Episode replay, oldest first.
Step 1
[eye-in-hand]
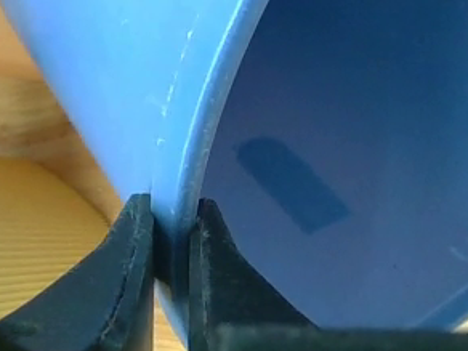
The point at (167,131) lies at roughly 11.8 centimeters from the camera.
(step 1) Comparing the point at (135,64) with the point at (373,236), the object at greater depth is the point at (373,236).
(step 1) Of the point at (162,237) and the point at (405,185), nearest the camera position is the point at (162,237).
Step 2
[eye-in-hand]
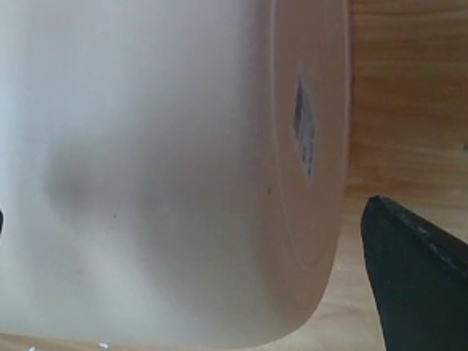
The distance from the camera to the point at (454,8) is 31.2 centimeters.
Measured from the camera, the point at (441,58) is 31.7 centimeters away.
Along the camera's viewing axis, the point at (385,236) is 13.6 centimeters out.
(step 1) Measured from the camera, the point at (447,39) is 24.1 centimeters away.
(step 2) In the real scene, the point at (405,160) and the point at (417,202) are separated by 2.2 centimeters, point to point.
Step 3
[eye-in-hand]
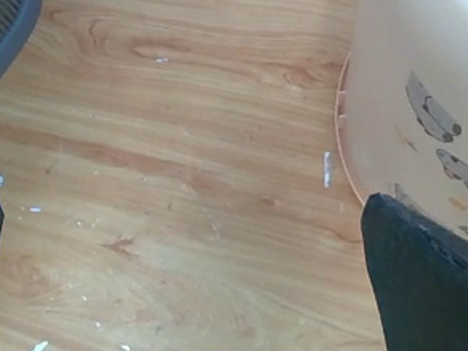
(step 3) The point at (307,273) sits 43.0 centimeters from the camera.
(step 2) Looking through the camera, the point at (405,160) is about 32.8 centimeters away.
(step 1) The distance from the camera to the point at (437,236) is 23.9 centimeters.
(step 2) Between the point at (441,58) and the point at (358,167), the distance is 7.0 centimeters.
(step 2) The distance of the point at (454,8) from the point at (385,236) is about 21.6 centimeters.
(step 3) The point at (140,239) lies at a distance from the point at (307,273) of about 12.1 centimeters.
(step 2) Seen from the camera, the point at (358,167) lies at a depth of 33.7 centimeters.
